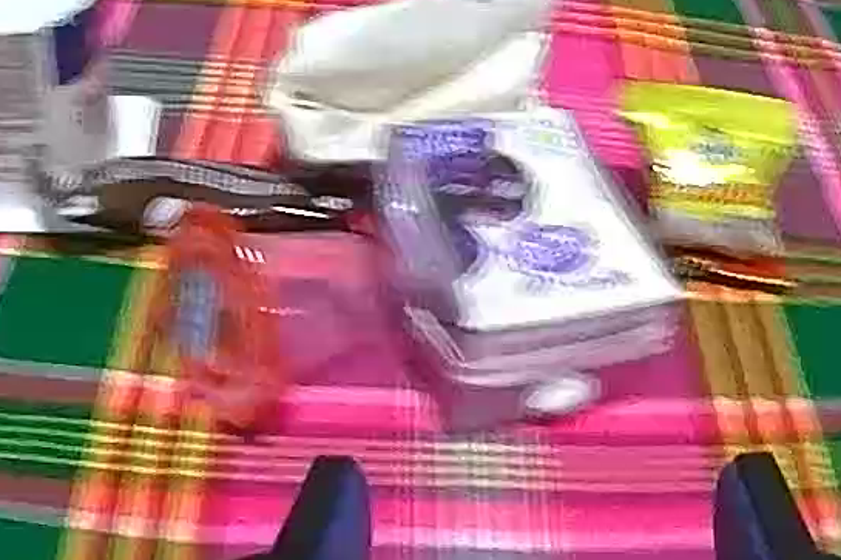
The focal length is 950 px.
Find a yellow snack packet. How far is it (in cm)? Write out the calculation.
Pixel: (702, 159)
Edge pixels: (689, 255), (716, 89)
Span in the image = √((716 − 689)² + (255 − 89)²) = 168 px
Actual span ≈ 4.9 cm
Depth = focal length × actual span / span in the image = 950 × 4.9 / 168 = 27.7 cm
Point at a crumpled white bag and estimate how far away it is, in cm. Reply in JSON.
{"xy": [417, 64], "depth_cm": 25.7}
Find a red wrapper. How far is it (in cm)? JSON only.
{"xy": [221, 312], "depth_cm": 18.9}
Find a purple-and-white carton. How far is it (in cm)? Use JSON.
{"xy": [537, 255], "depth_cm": 20.6}
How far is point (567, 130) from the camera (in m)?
0.241
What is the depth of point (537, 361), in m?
0.201
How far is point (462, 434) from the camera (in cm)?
21.0
